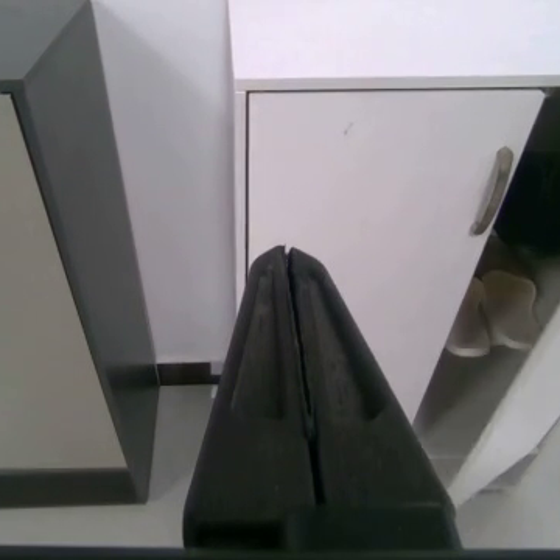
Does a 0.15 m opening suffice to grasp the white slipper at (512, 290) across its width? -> Yes
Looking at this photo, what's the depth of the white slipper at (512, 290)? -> Looks like 0.796 m.
